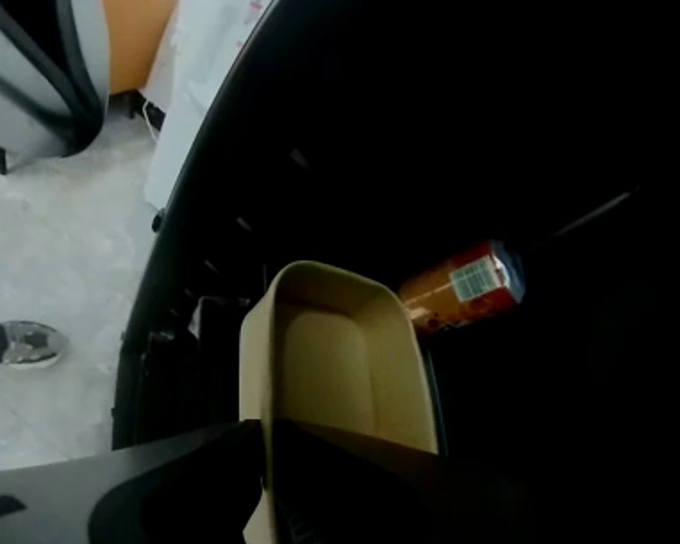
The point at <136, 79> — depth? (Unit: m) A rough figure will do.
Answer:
0.67m
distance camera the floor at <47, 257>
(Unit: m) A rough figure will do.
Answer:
0.43m
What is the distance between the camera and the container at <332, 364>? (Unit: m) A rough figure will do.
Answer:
0.16m
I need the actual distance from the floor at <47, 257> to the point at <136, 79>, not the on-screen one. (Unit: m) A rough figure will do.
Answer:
0.70m
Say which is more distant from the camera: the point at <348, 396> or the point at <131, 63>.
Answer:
the point at <131, 63>
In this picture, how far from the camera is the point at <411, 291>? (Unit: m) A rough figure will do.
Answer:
0.26m
